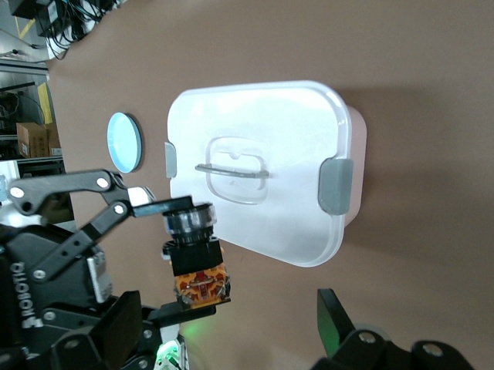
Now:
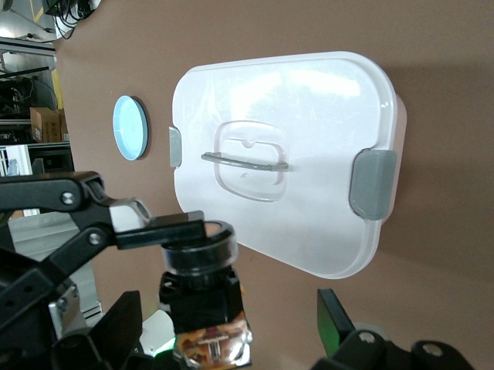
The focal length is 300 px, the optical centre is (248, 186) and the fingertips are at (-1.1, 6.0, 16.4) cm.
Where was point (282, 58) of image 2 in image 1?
[259, 85]
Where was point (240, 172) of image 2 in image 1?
[229, 180]
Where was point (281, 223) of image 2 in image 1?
[264, 222]
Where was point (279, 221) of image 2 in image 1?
[262, 220]
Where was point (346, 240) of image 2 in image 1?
[317, 233]
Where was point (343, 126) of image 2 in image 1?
[310, 140]
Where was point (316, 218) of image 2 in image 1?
[292, 216]
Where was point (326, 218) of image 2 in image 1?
[301, 216]
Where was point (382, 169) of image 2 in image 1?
[342, 174]
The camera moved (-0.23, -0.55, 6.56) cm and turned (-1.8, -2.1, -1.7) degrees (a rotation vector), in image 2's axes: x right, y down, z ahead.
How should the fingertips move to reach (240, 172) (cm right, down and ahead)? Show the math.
In image 1: (229, 180)
Lens distortion: small
Without the rotation = (229, 180) rotated by (1.8, 2.1, 1.7) degrees = (240, 170)
Parallax in y = 170 − 172 = -2 px, too small to triangulate
Estimated depth ≈ 39.7 cm
Right of the camera = (x − centre x) × depth ÷ focal length = (240 − 248) × 39.7 ÷ 300 = -1.1 cm
Down from the camera = (y − centre y) × depth ÷ focal length = (172 − 186) × 39.7 ÷ 300 = -1.9 cm
Offset = (right, down, depth) − fingertips = (-1.1, -1.9, 39.7) − (-1.1, 6.0, 16.4) = (0.0, -7.9, 23.3) cm
Between the fingers? no
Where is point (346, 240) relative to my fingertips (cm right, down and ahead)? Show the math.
In image 1: (317, 233)
Lens distortion: small
Without the rotation = (317, 233) rotated by (1.8, 2.1, 1.7) degrees = (327, 226)
Parallax in x = 327 − 346 = -19 px
Pixels from centre = 327 − 248 = 79 px
Depth = (focal length × move right − pixels from centre × move ahead) ÷ parallax = (300 × (-0.23) − 79 × 6.56) ÷ (-19) = (-69 − 518.24) ÷ (-19) = -587.24 ÷ (-19) = 30.9 cm
Right of the camera ≈ 10.2 cm
Down from the camera ≈ 5.7 cm
Offset = (right, down, depth) − fingertips = (10.2, 5.7, 30.9) − (-1.1, 6.0, 16.4) = (11.3, -0.3, 14.5) cm
Between the fingers? no
